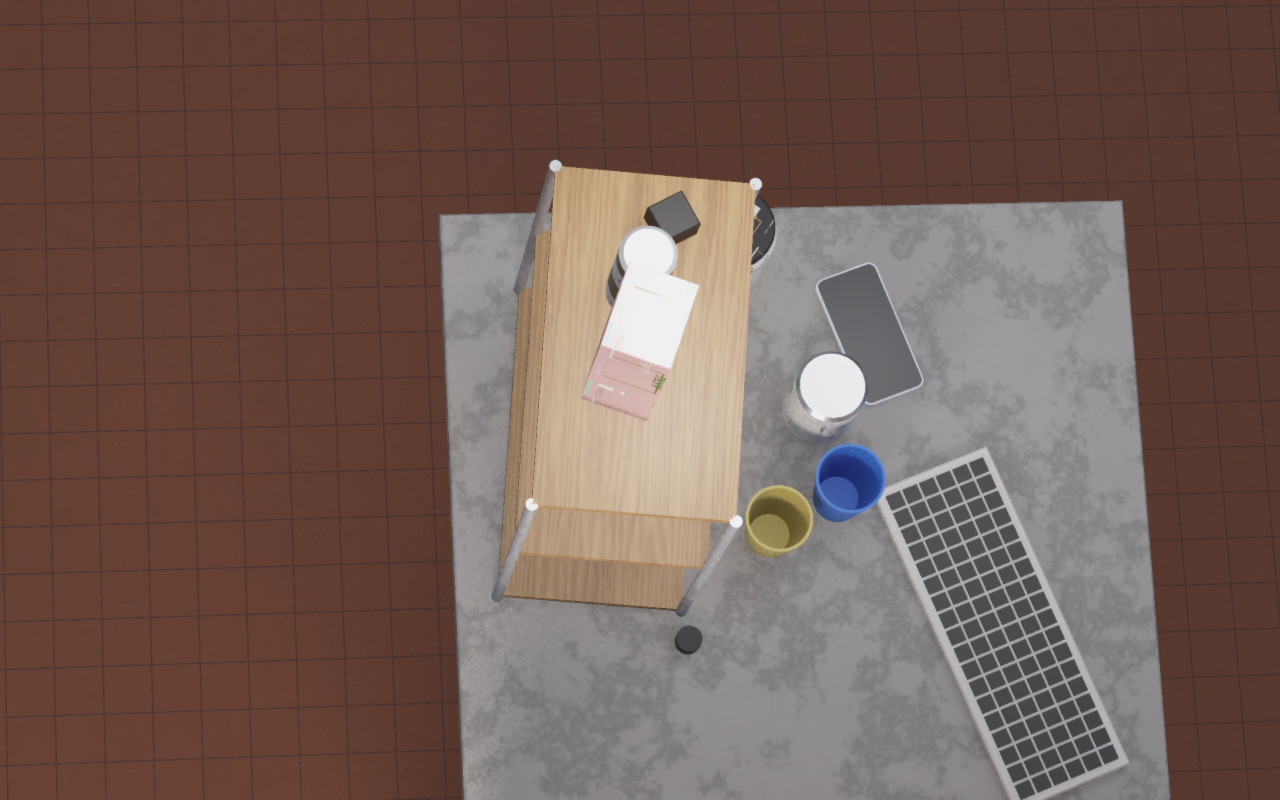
Operator: Which one is farther, camera-wise: the box at x=639, y=341 or the can at x=824, y=397?
[A] the box
[B] the can
Robot: B
Operator: Which one is farther, camera-wise: point x=365, y=52 or point x=822, y=783?
[A] point x=365, y=52
[B] point x=822, y=783
Robot: A
Operator: Along the viewing direction, how far away is the phone at x=870, y=331?
[A] 10.79 m
[B] 4.38 m
[C] 2.79 m
[D] 6.88 m
Robot: B
Operator: Can you see whether point x=863, y=198 or point x=970, y=697 is farther from the camera?
[A] point x=863, y=198
[B] point x=970, y=697
Robot: A
Operator: Where along the depth axis is the keyboard at x=1000, y=629, counting from the camera?
[A] 1.98 m
[B] 20.51 m
[C] 9.41 m
[D] 4.31 m
Robot: D
